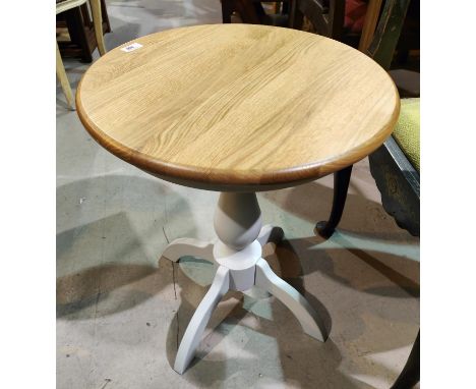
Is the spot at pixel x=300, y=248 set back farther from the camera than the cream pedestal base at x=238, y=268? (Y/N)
Y.
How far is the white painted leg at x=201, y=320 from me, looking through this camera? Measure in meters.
1.104
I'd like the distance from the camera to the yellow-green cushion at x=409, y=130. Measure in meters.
1.011
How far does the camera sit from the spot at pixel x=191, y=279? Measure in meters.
1.285
